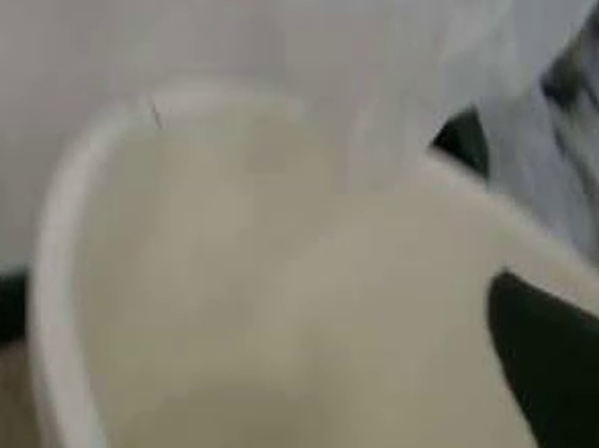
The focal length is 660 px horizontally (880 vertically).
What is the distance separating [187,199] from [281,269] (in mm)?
58

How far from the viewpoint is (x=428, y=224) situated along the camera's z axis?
31.9 cm

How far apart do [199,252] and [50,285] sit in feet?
0.421

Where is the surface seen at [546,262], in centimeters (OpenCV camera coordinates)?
(10.2, 1.3, 30.5)

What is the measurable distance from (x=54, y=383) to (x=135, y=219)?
0.382 ft

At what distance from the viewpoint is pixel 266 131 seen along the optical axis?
288mm

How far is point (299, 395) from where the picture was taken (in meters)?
0.322

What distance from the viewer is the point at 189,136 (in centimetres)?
26.0

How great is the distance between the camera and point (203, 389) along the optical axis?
0.993 ft

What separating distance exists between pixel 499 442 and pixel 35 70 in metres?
0.315

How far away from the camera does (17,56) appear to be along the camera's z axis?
39.8cm

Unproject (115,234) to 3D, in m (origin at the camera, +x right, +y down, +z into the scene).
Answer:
(-0.068, 0.003, 0.235)

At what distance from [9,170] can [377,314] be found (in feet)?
0.866

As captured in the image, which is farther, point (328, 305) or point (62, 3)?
point (62, 3)

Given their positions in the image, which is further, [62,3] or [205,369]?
[62,3]

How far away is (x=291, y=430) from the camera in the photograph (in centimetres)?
32.4

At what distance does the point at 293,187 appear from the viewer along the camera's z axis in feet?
0.998

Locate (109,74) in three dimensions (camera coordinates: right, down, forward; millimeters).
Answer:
(-137, -80, 466)

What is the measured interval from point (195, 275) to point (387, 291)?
9.3cm

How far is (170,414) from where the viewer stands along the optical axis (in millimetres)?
292
